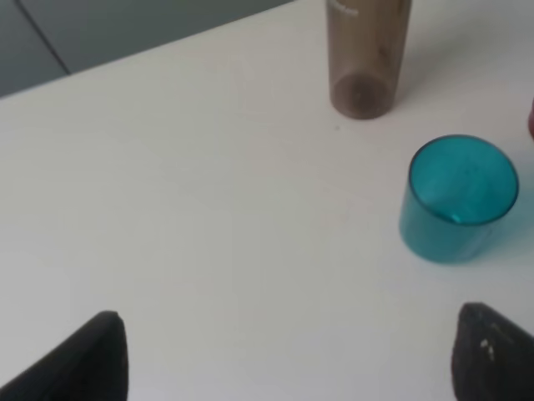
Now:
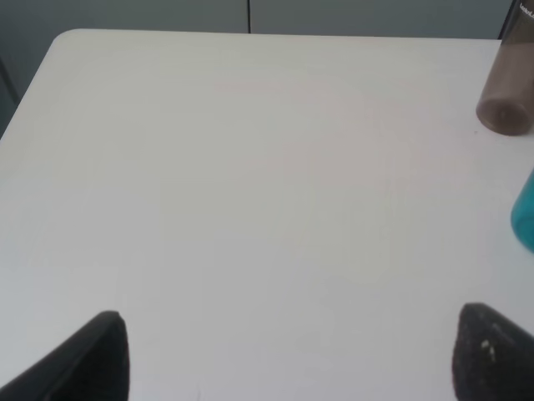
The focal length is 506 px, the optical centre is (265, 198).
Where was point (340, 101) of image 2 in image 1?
[189, 132]
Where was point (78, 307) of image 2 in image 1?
out of view
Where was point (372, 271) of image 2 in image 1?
[277, 351]
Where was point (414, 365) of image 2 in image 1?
out of view
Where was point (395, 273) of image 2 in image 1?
[301, 345]
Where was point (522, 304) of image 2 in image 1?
[437, 330]
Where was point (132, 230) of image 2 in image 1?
out of view
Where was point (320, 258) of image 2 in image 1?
[219, 358]
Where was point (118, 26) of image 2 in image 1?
out of view
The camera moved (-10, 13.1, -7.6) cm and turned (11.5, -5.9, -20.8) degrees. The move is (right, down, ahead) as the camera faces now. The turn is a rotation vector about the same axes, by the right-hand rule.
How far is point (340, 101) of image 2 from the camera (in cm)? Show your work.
Same point in image 1: (189, 132)
Lens distortion: small
With the camera's turn undone = (189, 132) rotated by (-11.5, 5.9, 20.8) degrees = (251, 219)
Parallax in y = 219 - 101 = 118 px
Pixels from centre = 219 - 198 = 21 px
Depth = (focal length * move down - pixels from centre * move ahead) / parallax = (506 * 13.1 - 21 * (-7.6)) / 118 = (6628.6 - (-159.6)) / 118 = 6788.2 / 118 = 57.5 cm
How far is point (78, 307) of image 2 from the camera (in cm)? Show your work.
Same point in image 1: out of view, so can't triangulate
Depth by eye ~ 40.3 cm
